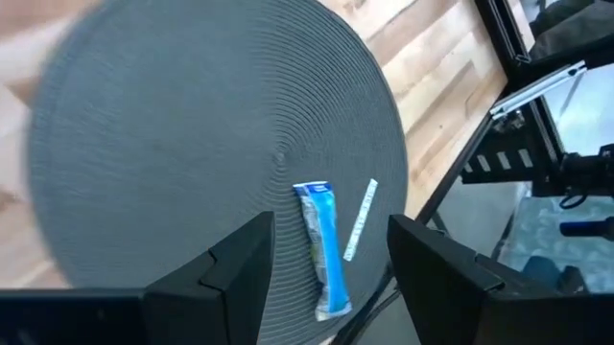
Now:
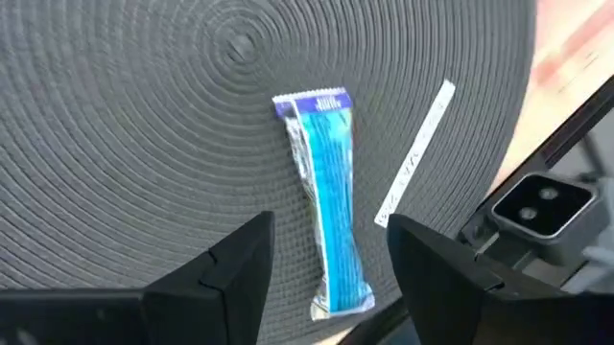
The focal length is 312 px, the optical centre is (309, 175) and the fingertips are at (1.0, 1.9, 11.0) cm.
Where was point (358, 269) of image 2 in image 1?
[342, 284]
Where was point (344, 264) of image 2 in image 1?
[336, 280]
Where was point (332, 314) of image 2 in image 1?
[330, 314]
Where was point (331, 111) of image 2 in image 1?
[323, 192]
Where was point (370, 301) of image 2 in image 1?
[349, 306]
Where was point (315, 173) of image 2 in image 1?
[321, 224]
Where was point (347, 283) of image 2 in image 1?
[338, 293]
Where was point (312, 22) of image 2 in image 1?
[311, 147]
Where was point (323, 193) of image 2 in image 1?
[324, 235]
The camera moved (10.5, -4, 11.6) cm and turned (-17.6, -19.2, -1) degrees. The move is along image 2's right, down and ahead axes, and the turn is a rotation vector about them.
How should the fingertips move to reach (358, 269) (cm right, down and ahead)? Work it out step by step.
Match in image 1: (342, 284)
Lens distortion: small
With the camera's turn undone = (342, 284) rotated by (17.6, 19.2, 1) degrees = (450, 190)
Shift in x = 450 - 358 = 92 px
Pixels from centre = 450 - 309 = 141 px
Depth = (focal length * move right - pixels from centre * move ahead) / shift = (312 * 10.5 - 141 * 11.6) / 92 = (3276 - 1635.6) / 92 = 1640.4 / 92 = 17.8 cm
Right of the camera = (x - centre x) * depth / focal length = (358 - 309) * 17.8 / 312 = 2.8 cm
Down from the camera = (y - centre y) * depth / focal length = (269 - 175) * 17.8 / 312 = 5.4 cm
Offset = (right, down, depth) - fingertips = (2.8, 5.4, 17.8) - (1.0, 1.9, 11.0) = (1.8, 3.5, 6.8) cm
Between the fingers? no
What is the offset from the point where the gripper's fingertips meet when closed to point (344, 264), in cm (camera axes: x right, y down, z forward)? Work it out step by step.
Match in image 1: (336, 280)
Lens distortion: small
With the camera's turn undone = (336, 280) rotated by (17.6, 19.2, 1) degrees = (444, 186)
Shift in x = 444 - 344 = 100 px
Pixels from centre = 444 - 309 = 135 px
Depth = (focal length * move right - pixels from centre * move ahead) / shift = (312 * 10.5 - 135 * 11.6) / 100 = (3276 - 1566) / 100 = 1710 / 100 = 17.1 cm
Right of the camera = (x - centre x) * depth / focal length = (344 - 309) * 17.1 / 312 = 1.9 cm
Down from the camera = (y - centre y) * depth / focal length = (264 - 175) * 17.1 / 312 = 4.9 cm
Offset = (right, down, depth) - fingertips = (1.9, 4.9, 17.1) - (1.0, 1.9, 11.0) = (0.9, 3.0, 6.1) cm
Between the fingers? no
